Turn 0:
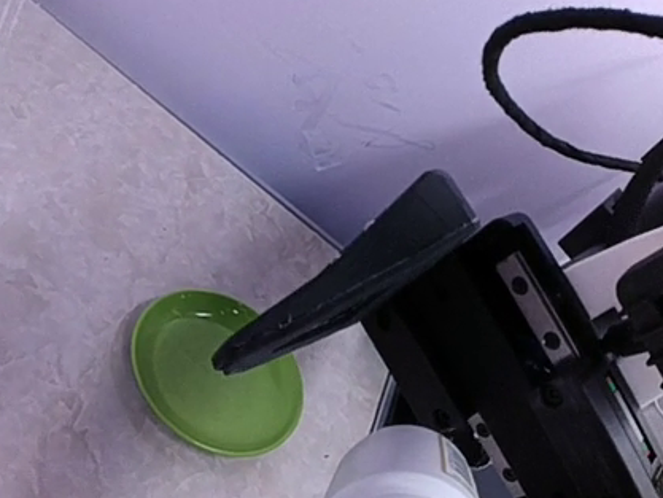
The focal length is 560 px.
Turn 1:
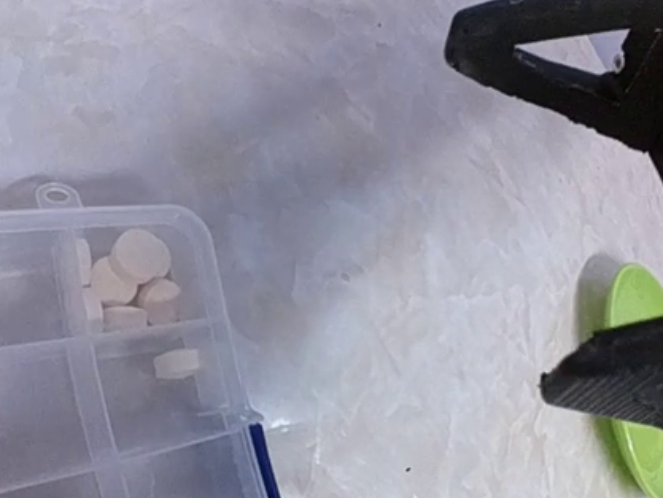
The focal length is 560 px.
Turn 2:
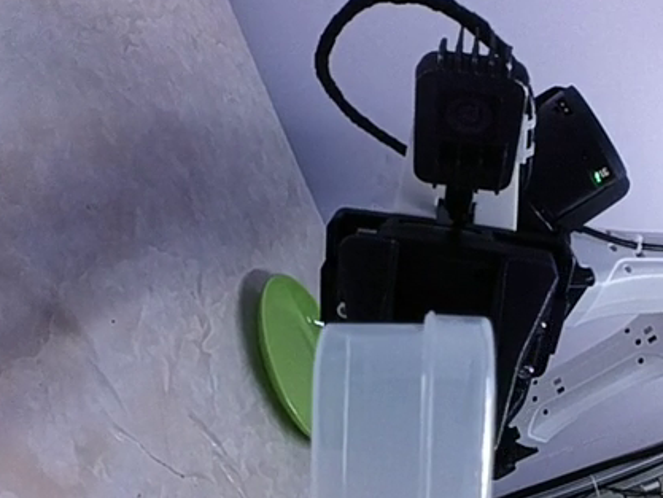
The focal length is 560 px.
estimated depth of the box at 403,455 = 6 centimetres
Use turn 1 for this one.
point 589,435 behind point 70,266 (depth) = 12 centimetres
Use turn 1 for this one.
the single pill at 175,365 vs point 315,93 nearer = The single pill at 175,365
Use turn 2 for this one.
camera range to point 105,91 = 35 centimetres
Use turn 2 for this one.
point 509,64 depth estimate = 16 centimetres
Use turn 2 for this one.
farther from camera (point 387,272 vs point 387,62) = Point 387,62
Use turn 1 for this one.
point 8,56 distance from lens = 13 centimetres
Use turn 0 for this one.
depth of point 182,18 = 68 centimetres
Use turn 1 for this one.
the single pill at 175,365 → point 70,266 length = 4 centimetres
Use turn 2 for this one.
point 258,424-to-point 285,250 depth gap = 18 centimetres
